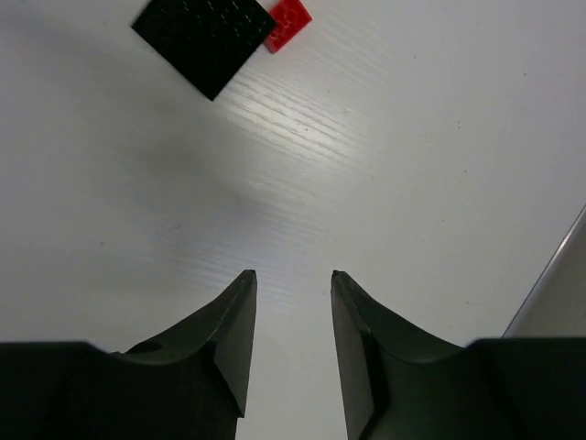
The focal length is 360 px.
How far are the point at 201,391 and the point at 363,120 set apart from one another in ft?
0.582

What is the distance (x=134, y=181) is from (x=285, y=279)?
105mm

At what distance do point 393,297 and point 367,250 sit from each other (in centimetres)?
4.6

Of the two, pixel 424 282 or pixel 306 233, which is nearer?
pixel 306 233

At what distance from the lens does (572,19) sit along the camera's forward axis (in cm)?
21.6

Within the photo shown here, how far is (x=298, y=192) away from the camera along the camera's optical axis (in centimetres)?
21.1

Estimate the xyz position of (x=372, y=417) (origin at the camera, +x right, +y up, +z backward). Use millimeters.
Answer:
(14, -38, -71)

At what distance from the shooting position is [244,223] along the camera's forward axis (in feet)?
0.687

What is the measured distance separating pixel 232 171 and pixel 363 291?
11.2 cm

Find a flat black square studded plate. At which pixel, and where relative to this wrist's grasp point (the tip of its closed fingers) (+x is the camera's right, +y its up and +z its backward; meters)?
[203, 38], offset (-0.042, 0.109, -0.020)

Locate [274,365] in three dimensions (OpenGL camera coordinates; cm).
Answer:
(-1.8, -9.9, -25.2)

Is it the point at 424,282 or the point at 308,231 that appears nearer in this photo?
the point at 308,231

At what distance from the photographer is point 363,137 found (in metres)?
0.209

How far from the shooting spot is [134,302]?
0.210 m

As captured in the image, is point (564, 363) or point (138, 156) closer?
point (564, 363)

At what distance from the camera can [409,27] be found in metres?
0.194

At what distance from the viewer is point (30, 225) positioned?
181 mm

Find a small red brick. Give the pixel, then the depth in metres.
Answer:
(288, 24), 0.172 metres

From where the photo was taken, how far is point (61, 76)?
0.534 ft
